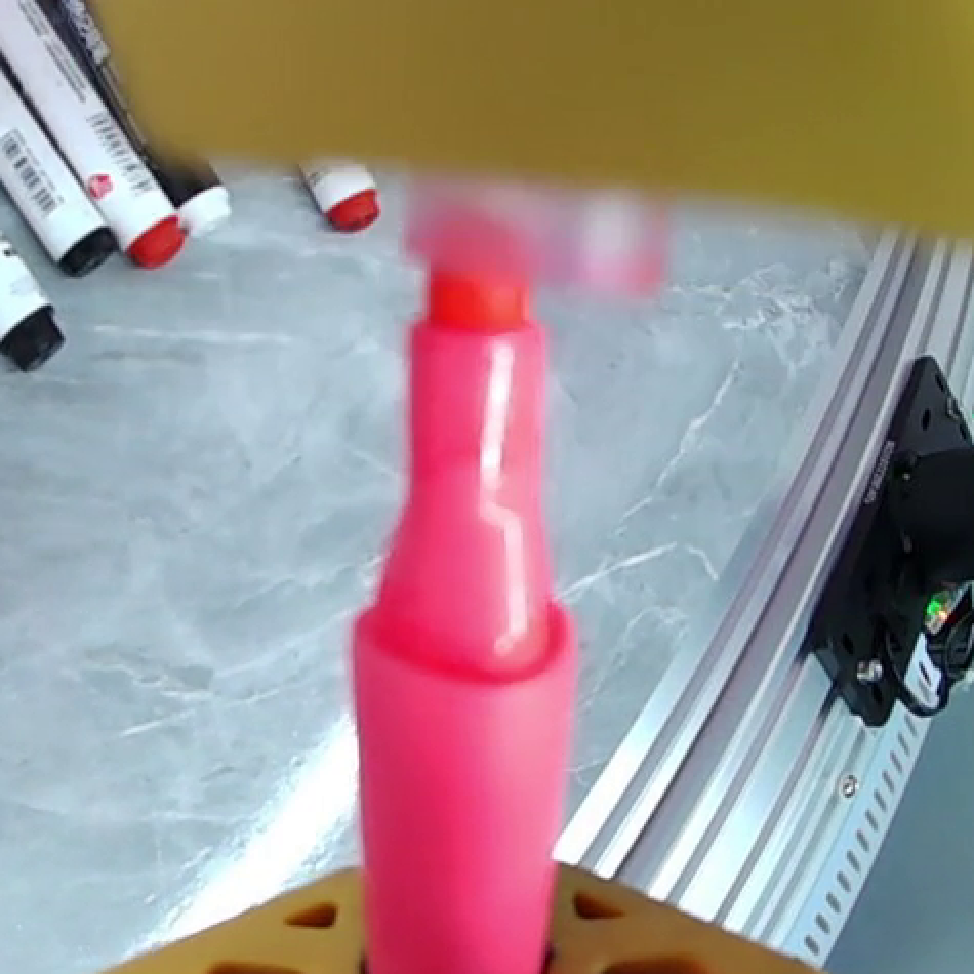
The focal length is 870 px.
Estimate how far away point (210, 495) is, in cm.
20.5
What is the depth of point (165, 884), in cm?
18.0
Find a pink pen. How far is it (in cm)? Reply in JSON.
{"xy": [466, 642], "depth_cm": 4.7}
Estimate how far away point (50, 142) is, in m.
0.180
